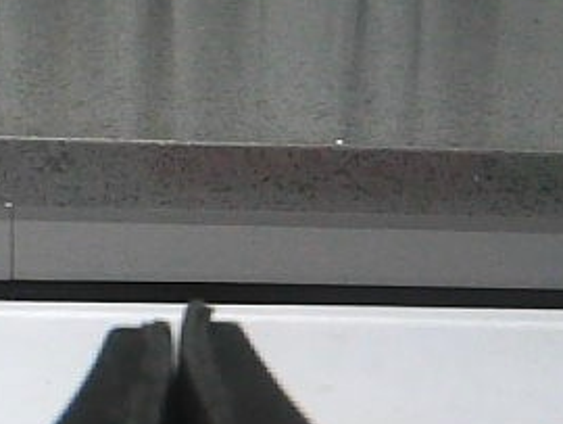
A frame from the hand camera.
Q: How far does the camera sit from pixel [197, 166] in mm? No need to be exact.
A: The depth is 553 mm.
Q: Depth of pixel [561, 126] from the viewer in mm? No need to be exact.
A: Maybe 622 mm.
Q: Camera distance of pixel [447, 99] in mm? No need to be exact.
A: I'd estimate 665 mm.
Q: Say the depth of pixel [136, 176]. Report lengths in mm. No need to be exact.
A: I'd estimate 551 mm.
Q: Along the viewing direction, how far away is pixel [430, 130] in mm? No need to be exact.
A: Somewhere near 597 mm.
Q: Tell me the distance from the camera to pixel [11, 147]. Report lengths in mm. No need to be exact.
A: About 535 mm.
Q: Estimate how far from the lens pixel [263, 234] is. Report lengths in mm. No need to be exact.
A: The depth is 583 mm.
